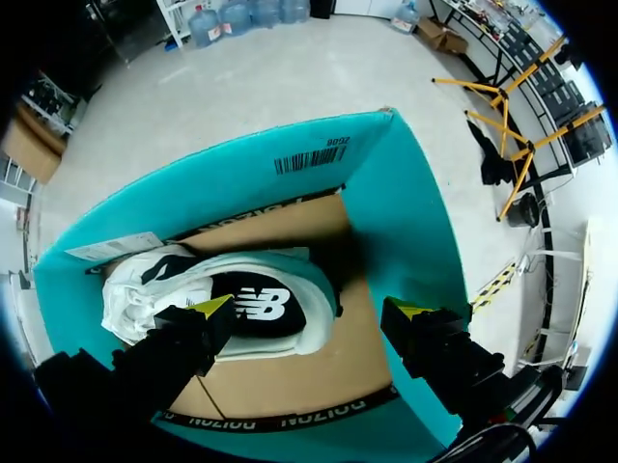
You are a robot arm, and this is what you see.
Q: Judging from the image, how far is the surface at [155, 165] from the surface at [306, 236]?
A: Approximately 23.7 centimetres.
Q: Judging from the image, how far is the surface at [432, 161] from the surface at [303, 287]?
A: Approximately 25.7 centimetres.
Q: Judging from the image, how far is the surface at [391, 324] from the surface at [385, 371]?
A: Approximately 18.1 centimetres.
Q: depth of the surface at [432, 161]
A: Approximately 24.5 centimetres.
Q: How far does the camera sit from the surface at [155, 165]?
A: Approximately 21.9 centimetres.
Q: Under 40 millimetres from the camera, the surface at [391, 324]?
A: No.
